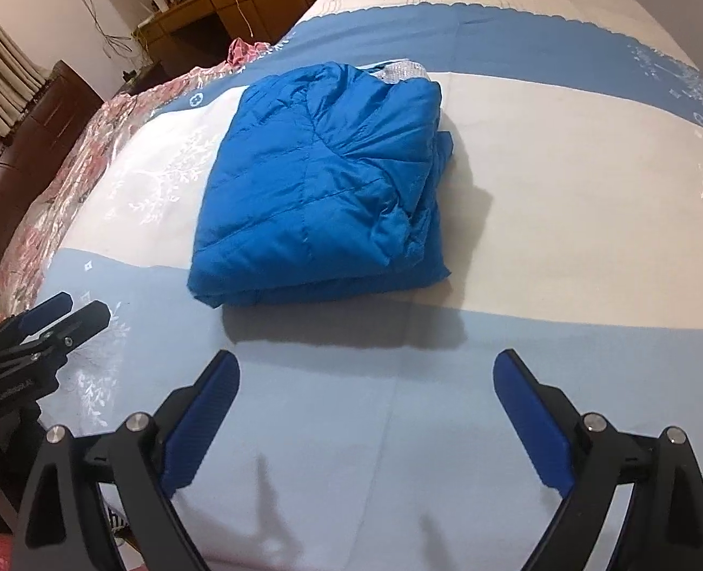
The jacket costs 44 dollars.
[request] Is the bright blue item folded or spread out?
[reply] The bright blue item is folded.
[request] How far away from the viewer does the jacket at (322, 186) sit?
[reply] Depth: 24.3 cm.
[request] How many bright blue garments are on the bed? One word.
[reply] One
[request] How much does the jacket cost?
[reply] 44 dollars
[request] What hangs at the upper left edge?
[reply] A beige curtain
